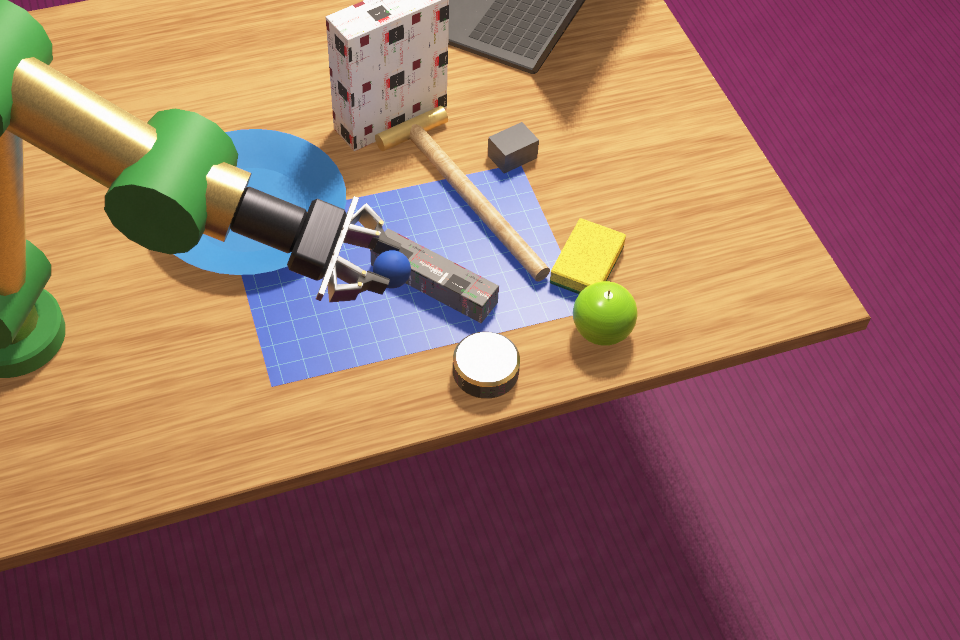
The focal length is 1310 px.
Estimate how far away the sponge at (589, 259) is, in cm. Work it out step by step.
Real size: about 7.1 cm
Edge pixels: (564, 247), (611, 270)
Apparent size = sqrt((611 - 564)^2 + (270 - 247)^2) = 52 px
Distance from the camera = focal length * real size / apparent size = 1310 * 7.1 / 52 = 178.9 cm
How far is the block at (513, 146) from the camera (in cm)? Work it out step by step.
Real size: about 7.0 cm
Edge pixels: (490, 157), (535, 137)
Apparent size = sqrt((535 - 490)^2 + (157 - 137)^2) = 49 px
Distance from the camera = focal length * real size / apparent size = 1310 * 7.0 / 49 = 187.1 cm
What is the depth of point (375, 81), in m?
1.826
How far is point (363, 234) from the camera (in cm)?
137.1
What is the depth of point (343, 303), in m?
1.737
